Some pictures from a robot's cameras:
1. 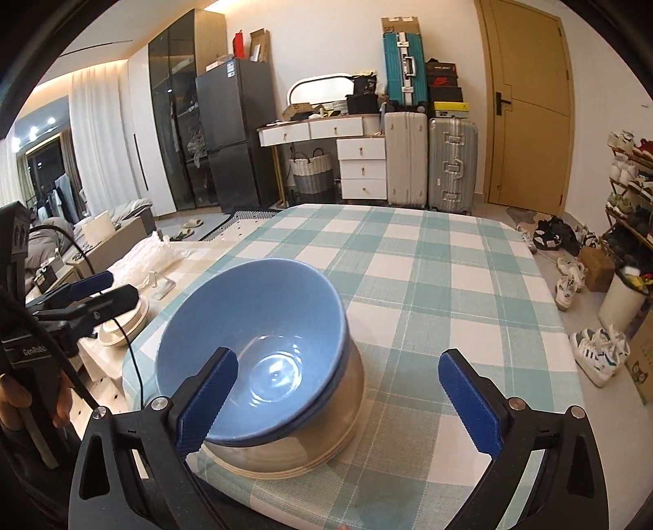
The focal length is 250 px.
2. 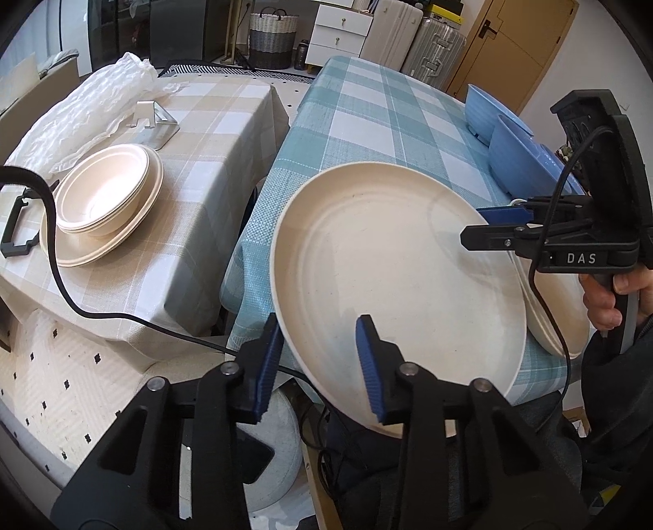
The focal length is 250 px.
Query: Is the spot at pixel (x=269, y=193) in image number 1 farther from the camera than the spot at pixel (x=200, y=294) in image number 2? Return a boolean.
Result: true
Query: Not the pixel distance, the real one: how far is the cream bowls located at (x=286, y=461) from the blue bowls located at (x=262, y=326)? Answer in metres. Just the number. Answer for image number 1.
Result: 0.148
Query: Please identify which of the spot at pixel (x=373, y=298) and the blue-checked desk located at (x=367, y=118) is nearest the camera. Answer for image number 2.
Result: spot at pixel (x=373, y=298)
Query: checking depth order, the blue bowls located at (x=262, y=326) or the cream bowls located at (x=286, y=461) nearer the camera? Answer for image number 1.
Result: cream bowls
